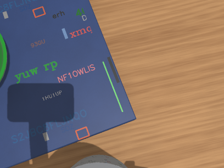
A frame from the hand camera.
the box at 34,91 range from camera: 11 inches
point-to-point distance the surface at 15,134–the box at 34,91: 2 inches
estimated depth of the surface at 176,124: 12 inches
